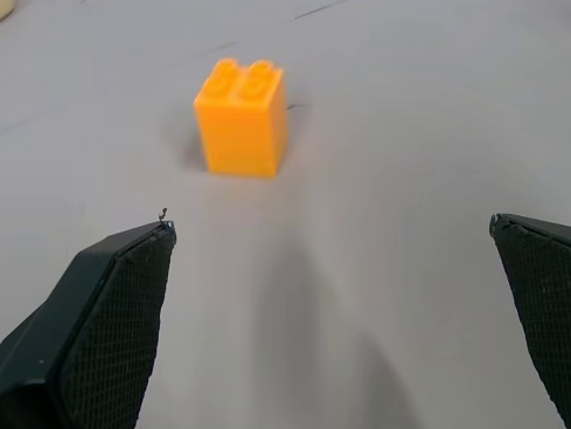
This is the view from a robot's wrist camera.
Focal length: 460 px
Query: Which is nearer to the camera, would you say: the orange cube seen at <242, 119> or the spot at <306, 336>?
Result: The spot at <306, 336>.
